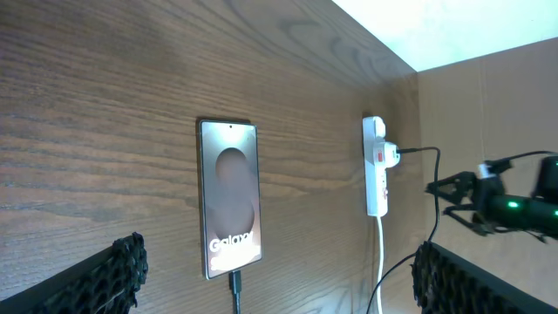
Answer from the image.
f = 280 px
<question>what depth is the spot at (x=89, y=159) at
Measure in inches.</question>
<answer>8.6 in</answer>
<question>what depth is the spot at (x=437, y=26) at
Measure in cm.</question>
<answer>64.7 cm</answer>
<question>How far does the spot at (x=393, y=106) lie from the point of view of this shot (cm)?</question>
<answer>73.9 cm</answer>
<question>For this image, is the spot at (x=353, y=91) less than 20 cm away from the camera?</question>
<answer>no</answer>
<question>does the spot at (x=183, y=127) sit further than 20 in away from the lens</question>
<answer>no</answer>
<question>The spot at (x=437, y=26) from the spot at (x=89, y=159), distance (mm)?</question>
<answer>731 mm</answer>
